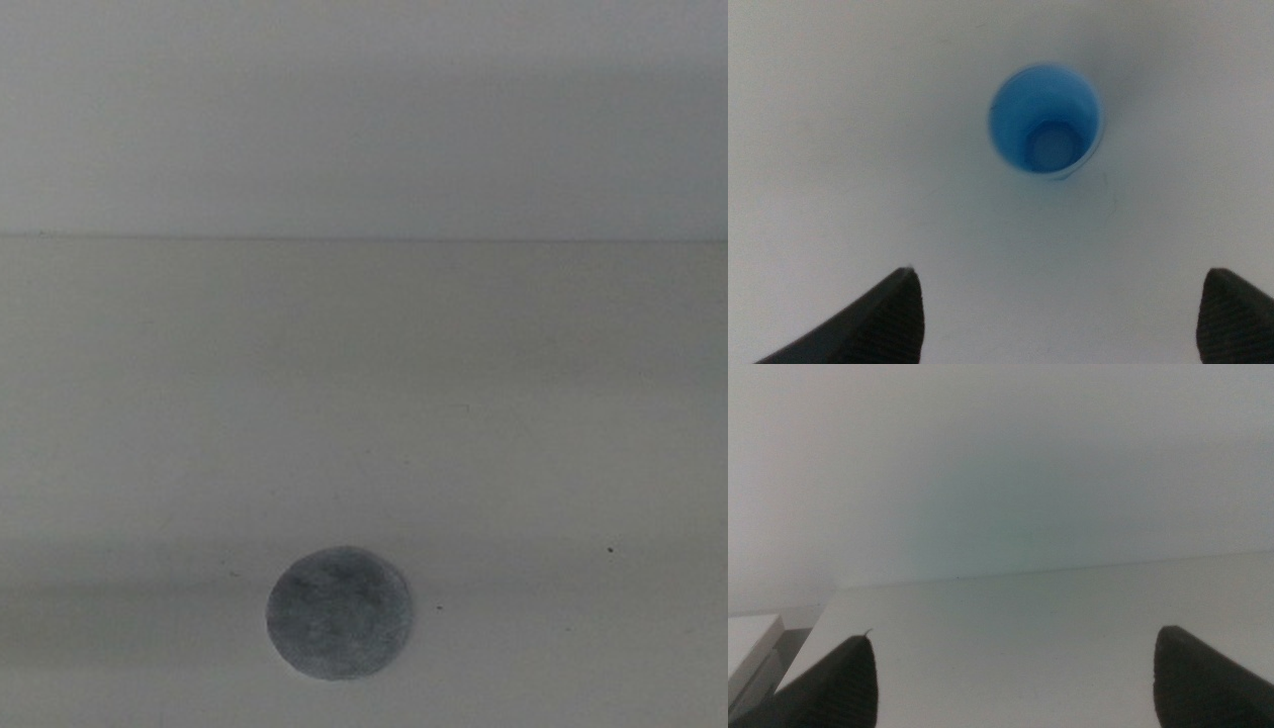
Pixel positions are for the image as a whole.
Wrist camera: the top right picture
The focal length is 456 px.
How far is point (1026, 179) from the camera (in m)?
0.34
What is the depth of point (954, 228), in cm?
34.4
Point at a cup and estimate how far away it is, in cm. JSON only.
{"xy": [1045, 120], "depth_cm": 34.2}
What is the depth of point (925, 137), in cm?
36.2
